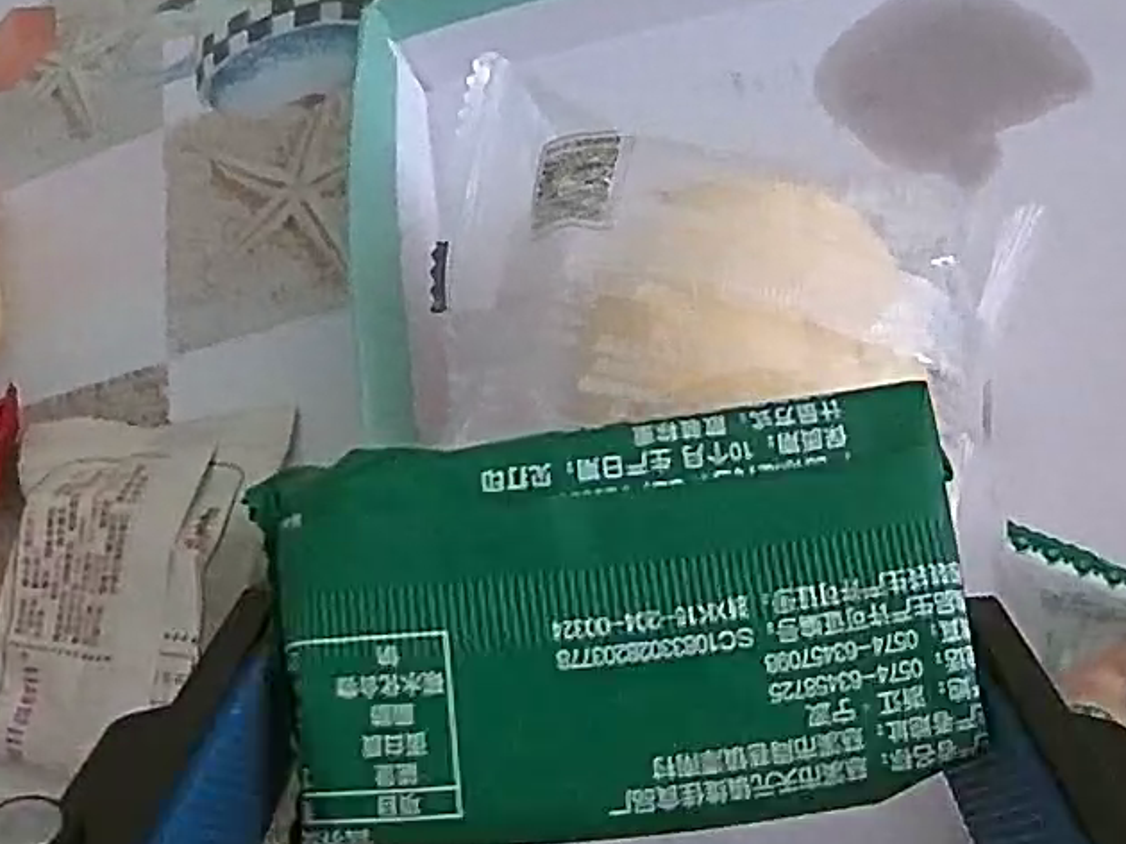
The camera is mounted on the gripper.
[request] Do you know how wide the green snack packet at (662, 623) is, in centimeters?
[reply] 3.9
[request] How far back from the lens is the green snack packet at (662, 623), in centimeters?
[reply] 10.0
